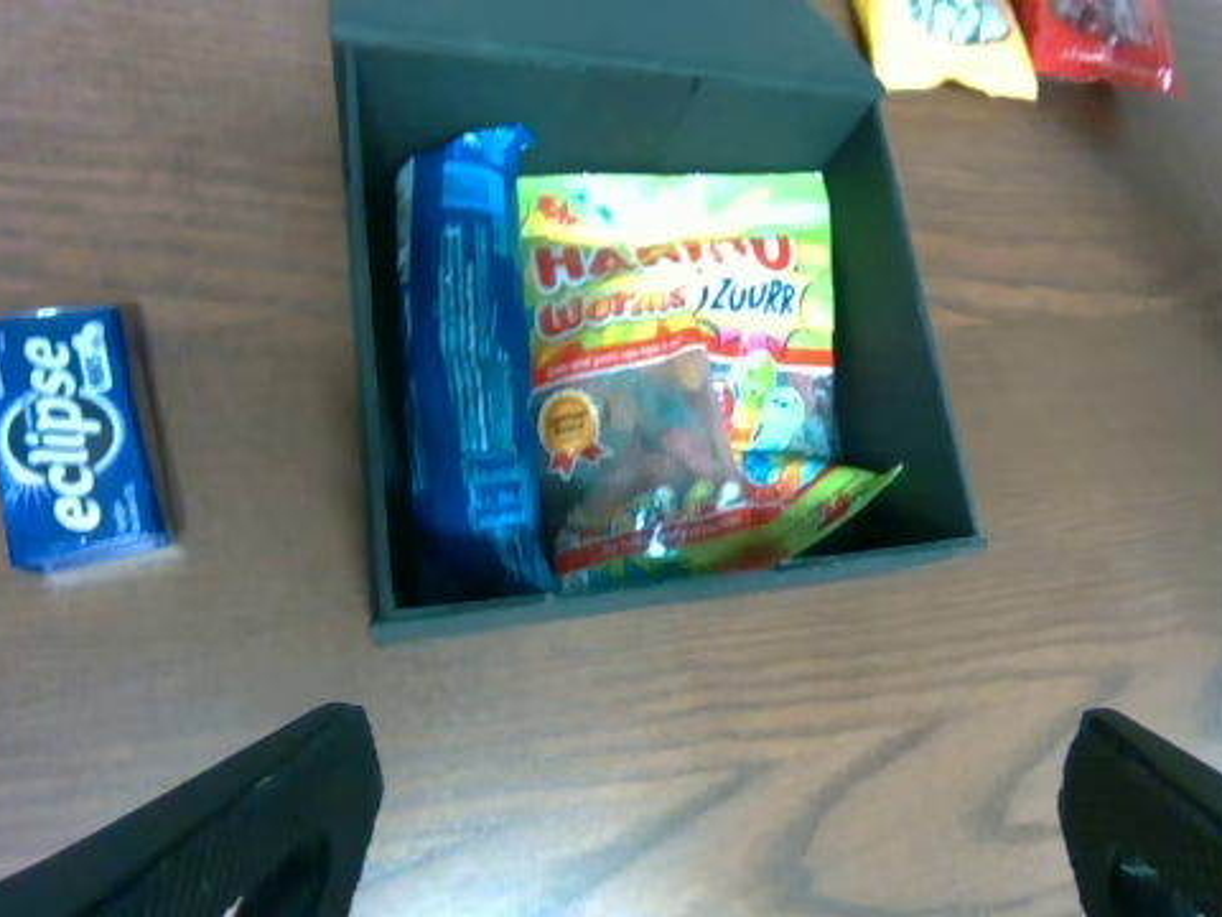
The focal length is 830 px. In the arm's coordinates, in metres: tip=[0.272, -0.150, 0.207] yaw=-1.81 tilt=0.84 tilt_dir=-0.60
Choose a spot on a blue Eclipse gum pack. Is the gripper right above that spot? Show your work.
Blue Eclipse gum pack: at (77, 472)
Going straight down, the gripper lands at: (480, 733)
Offset right in the image ≈ -0.128 m
Offset up in the image ≈ 0.074 m
Image right, in the arm's axes = (cos(yaw), sin(yaw)) = (cos(-1.81), sin(-1.81)) = (-0.237, -0.972)
Image up, in the arm's axes = (-sin(yaw), cos(yaw)) = (0.972, -0.237)
Move = offset right · image right + offset up · image up = -0.128 · (-0.237, -0.972) + 0.074 · (0.972, -0.237) = (0.102, 0.107) m
New position = tip + move = (0.272, -0.150) + (0.102, 0.107) = (0.374, -0.043) m
Distance to move = √(0.102² + 0.107²) = 0.148 m
Lined up (within 0.02 m)? 0.148 ≥ 0.02, so no
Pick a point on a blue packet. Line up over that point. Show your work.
Blue packet: at (467, 357)
Going straight down, the gripper lands at: (480, 733)
Offset right in the image ≈ -0.021 m
Offset up in the image ≈ 0.120 m
Image right, in the arm's axes = (cos(yaw), sin(yaw)) = (cos(-1.81), sin(-1.81)) = (-0.237, -0.972)
Image up, in the arm's axes = (-sin(yaw), cos(yaw)) = (0.972, -0.237)
Move = offset right · image right + offset up · image up = -0.021 · (-0.237, -0.972) + 0.120 · (0.972, -0.237) = (0.122, -0.008) m
New position = tip + move = (0.272, -0.150) + (0.122, -0.008) = (0.394, -0.158) m
Distance to move = √(0.122² + (-0.008)²) = 0.122 m
Lined up before moving (within 0.02 m)? 0.122 ≥ 0.02, so no
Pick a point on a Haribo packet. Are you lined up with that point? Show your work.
Haribo packet: at (675, 263)
Going straight down, the gripper lands at: (480, 733)
Offset right in the image ≈ 0.056 m
Offset up in the image ≈ 0.181 m
Image right, in the arm's axes = (cos(yaw), sin(yaw)) = (cos(-1.81), sin(-1.81)) = (-0.237, -0.972)
Image up, in the arm's axes = (-sin(yaw), cos(yaw)) = (0.972, -0.237)
Move = offset right · image right + offset up · image up = 0.056 · (-0.237, -0.972) + 0.181 · (0.972, -0.237) = (0.163, -0.097) m
New position = tip + move = (0.272, -0.150) + (0.163, -0.097) = (0.435, -0.247) m
Distance to move = √(0.163² + (-0.097)²) = 0.190 m
Lined up (within 0.02 m)? 0.190 ≥ 0.02, so no
